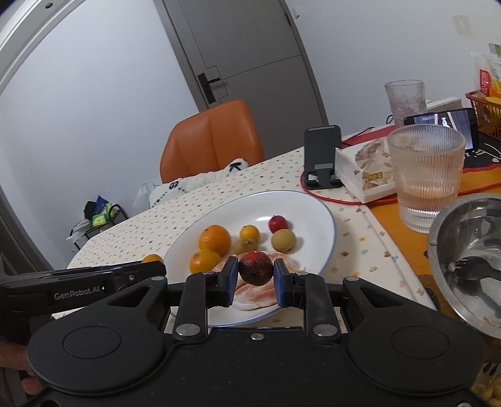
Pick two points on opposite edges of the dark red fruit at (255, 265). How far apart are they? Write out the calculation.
Actual size ≈ 2.0 cm
Edges: (255, 251), (255, 285)
Size in the image = 285 - 251 = 34 px
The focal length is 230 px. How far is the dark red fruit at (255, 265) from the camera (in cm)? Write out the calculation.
Depth = focal length × actual size / size in the image = 230 × 2.0 / 34 = 13.5 cm
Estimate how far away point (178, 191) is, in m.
0.811
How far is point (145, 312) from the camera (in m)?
0.061
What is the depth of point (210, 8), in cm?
119.1
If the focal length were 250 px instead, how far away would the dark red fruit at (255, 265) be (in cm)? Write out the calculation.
Depth = focal length × actual size / size in the image = 250 × 2.0 / 34 = 14.7 cm
